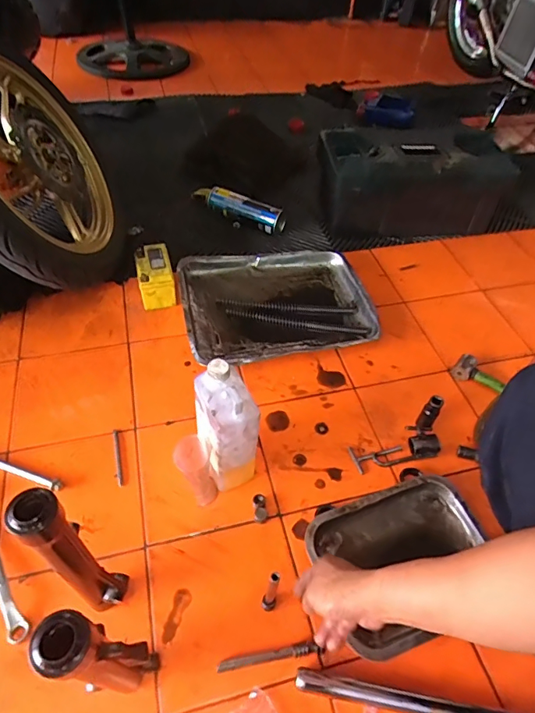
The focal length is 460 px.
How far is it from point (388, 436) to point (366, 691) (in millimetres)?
370

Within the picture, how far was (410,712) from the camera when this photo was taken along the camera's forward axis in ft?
1.752

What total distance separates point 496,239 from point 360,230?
14.19 inches

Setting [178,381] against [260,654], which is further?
[178,381]

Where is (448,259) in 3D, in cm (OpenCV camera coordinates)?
(43.9, -23.5, 110.3)

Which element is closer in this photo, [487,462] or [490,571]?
[490,571]

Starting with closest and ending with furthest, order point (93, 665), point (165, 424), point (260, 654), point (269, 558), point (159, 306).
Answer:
point (93, 665) < point (260, 654) < point (269, 558) < point (165, 424) < point (159, 306)

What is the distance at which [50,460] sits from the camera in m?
0.717

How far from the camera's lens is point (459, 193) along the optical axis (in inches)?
42.18

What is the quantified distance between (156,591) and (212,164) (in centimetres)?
99.8

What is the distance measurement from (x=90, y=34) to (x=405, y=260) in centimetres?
211.6

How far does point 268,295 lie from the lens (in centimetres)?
102.7

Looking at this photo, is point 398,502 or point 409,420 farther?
point 409,420

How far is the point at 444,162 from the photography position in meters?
1.070

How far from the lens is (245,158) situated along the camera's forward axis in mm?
1378

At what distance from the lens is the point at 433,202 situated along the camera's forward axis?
3.477 ft

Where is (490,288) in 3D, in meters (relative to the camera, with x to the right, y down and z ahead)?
(0.520, -0.159, 1.059)

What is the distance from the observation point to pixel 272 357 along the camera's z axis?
0.869 meters

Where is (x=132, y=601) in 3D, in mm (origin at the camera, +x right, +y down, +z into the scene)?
(-177, 321, 596)

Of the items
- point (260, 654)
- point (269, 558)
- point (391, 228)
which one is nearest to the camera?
point (260, 654)

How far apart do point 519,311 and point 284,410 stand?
64.9 centimetres

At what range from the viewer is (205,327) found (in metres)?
0.898

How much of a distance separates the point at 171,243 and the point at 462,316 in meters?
0.726
